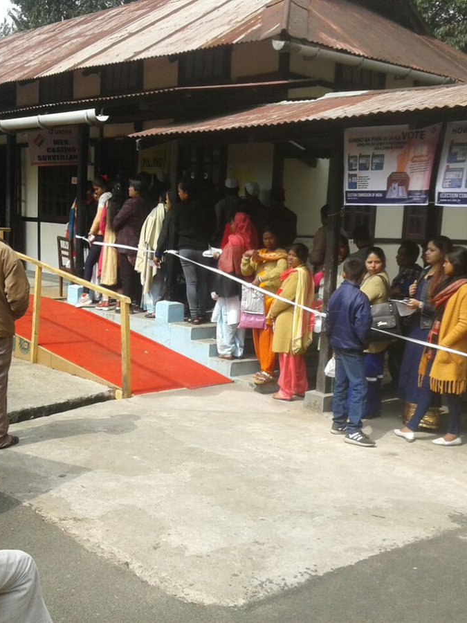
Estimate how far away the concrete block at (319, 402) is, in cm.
704.7
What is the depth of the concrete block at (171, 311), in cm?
888.3
